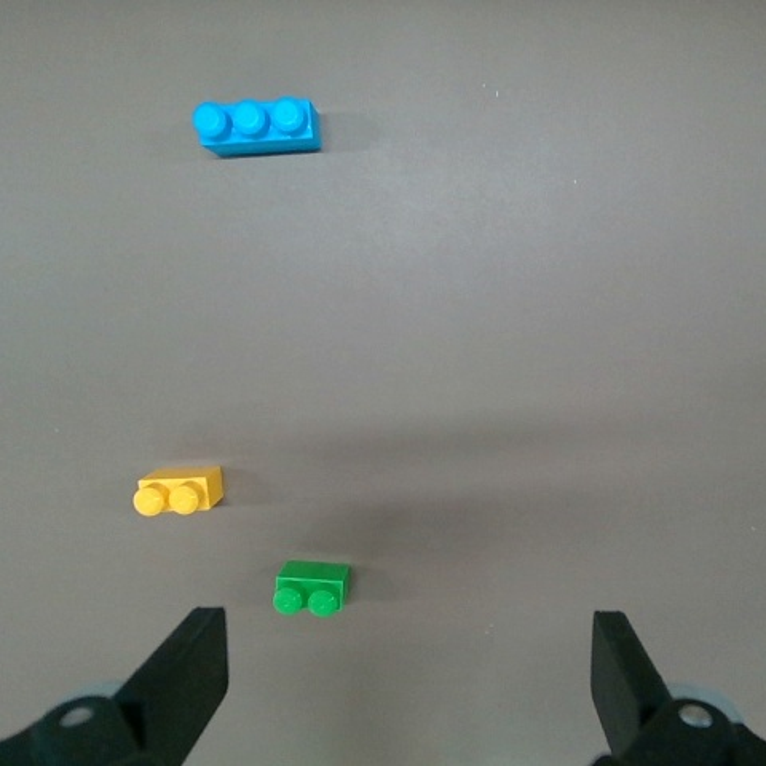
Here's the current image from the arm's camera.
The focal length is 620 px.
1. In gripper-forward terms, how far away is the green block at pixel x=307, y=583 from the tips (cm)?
39.6 centimetres.
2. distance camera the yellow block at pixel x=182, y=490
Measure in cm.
54.8 centimetres.
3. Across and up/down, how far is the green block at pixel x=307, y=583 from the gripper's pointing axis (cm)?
12.5 centimetres to the left; 15.3 centimetres down.
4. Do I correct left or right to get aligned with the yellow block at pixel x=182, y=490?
Left.
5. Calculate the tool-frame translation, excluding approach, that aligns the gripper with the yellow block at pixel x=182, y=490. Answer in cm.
23.0 centimetres to the left; 6.1 centimetres down.
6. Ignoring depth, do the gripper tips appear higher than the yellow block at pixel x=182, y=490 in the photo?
No.
